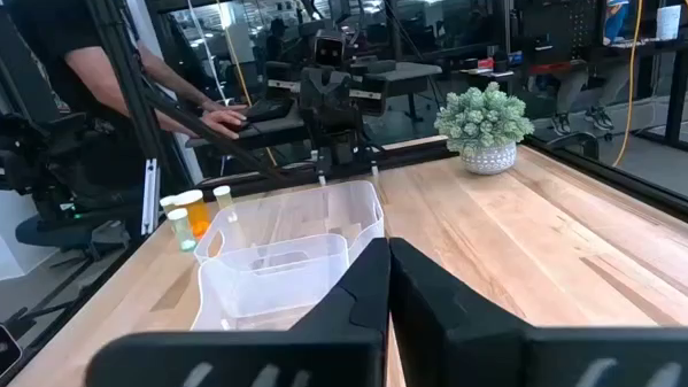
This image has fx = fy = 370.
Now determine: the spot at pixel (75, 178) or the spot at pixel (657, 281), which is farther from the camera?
the spot at pixel (75, 178)
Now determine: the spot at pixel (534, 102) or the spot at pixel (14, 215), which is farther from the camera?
the spot at pixel (534, 102)
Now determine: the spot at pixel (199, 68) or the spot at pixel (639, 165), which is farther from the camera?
the spot at pixel (199, 68)
